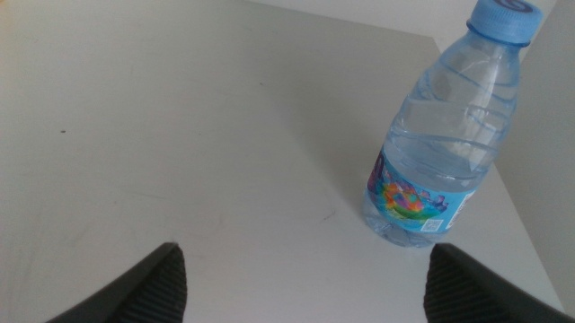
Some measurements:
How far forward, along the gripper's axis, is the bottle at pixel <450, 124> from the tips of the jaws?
119 mm

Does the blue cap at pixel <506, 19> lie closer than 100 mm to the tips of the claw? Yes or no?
no

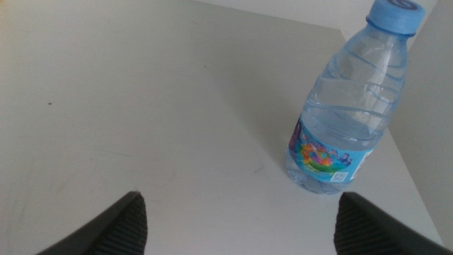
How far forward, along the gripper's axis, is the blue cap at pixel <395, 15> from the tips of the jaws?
107 mm

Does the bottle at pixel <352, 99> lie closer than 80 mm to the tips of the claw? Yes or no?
no

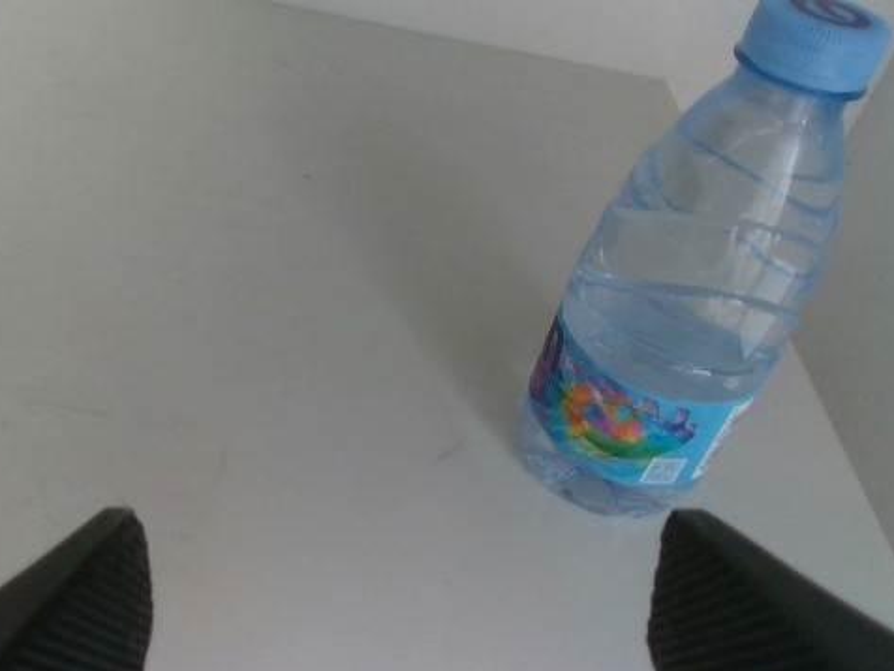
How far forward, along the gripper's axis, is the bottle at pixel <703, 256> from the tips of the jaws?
121 mm

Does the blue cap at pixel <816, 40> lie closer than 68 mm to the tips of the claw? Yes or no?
no

